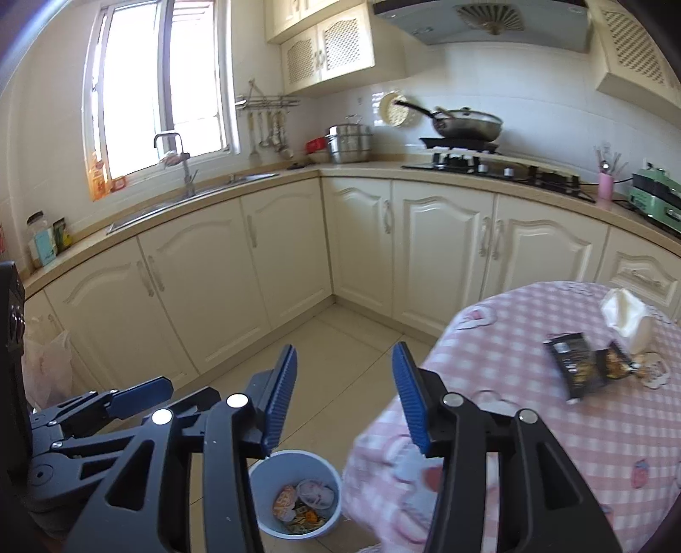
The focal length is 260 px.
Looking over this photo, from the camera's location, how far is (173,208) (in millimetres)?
737

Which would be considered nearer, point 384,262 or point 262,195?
point 262,195

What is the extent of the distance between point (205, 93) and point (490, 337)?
1.897 meters

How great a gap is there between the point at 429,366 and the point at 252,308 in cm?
103.3

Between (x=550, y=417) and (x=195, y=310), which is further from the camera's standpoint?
(x=195, y=310)

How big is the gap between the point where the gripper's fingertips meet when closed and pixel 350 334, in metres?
1.209

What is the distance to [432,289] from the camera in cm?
103.7

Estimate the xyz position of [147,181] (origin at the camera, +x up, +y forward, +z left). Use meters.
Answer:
(0.550, 1.026, 1.040)

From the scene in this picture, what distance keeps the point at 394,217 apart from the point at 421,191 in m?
0.170

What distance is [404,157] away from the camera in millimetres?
1412

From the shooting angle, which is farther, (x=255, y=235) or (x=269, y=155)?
(x=269, y=155)

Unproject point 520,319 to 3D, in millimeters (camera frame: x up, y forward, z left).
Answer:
(-41, 255, -209)

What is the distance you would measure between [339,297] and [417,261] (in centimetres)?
59.8

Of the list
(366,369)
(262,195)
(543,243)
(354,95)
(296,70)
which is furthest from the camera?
(354,95)

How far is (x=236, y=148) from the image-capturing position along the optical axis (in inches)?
54.16

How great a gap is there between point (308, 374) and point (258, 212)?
28.55 inches

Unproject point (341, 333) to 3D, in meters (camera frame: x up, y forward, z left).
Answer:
(-0.249, 1.331, 0.010)

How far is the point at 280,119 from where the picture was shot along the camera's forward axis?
1471mm

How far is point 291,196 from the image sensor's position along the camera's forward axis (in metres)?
1.104

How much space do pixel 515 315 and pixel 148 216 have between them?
1014 millimetres

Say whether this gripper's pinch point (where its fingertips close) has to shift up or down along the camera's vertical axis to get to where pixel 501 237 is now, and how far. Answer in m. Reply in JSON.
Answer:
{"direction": "up", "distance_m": 0.193}

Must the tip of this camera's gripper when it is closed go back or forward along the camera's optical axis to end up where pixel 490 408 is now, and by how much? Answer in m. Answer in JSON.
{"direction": "forward", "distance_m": 0.040}

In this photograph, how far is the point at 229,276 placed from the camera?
3.269 ft

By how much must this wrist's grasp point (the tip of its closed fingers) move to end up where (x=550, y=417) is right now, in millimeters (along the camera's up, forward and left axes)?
(-73, 14, -169)

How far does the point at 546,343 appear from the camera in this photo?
8.47 inches

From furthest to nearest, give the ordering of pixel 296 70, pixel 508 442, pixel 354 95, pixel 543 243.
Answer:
1. pixel 354 95
2. pixel 296 70
3. pixel 543 243
4. pixel 508 442

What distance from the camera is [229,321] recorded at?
3.469ft
